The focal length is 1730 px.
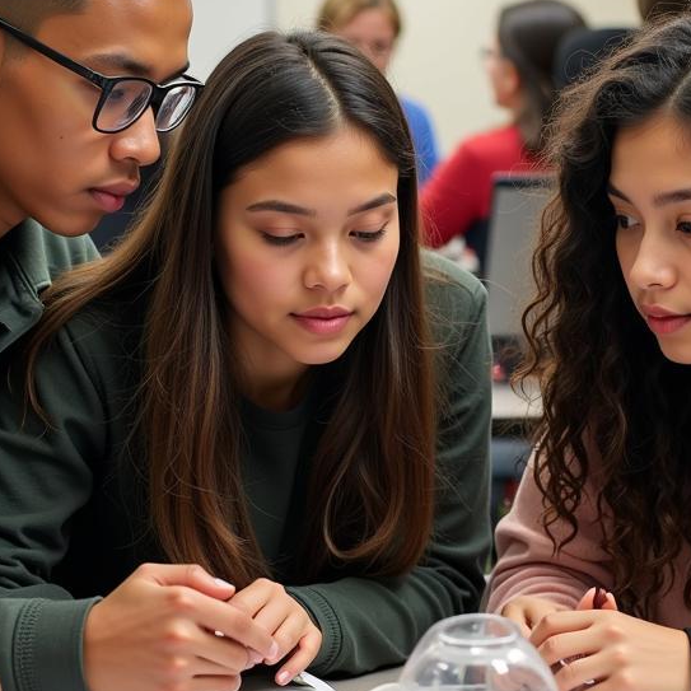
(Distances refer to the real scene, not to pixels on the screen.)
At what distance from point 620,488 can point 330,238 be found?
0.40 m

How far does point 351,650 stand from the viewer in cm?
153

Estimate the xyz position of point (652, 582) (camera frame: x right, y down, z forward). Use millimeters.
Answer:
(306, 236, 1735)

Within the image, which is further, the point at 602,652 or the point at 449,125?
the point at 449,125

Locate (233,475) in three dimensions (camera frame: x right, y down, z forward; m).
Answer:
(-0.11, 0.13, 1.67)

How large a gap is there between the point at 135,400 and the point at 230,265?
0.52ft

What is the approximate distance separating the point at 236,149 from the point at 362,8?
13.9ft

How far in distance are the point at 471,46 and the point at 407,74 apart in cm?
36

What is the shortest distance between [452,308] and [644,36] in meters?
0.34

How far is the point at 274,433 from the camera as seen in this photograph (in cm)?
175

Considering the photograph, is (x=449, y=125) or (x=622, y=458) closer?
(x=622, y=458)

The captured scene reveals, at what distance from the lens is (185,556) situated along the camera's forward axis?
160cm

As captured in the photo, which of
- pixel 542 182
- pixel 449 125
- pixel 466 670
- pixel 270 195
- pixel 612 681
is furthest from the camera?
pixel 449 125

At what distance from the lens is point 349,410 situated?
1.72 meters

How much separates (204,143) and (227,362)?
0.70ft

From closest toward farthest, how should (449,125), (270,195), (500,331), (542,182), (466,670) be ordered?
1. (466,670)
2. (270,195)
3. (542,182)
4. (500,331)
5. (449,125)

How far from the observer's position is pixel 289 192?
1.62 m

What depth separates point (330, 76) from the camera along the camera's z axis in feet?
5.50

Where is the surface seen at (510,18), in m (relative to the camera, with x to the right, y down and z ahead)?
(0.47, -0.92, 4.89)

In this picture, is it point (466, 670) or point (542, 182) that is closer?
point (466, 670)

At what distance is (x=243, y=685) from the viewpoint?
150cm

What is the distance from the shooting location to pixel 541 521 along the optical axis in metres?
1.79

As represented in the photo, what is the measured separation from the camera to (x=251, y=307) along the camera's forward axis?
165 centimetres
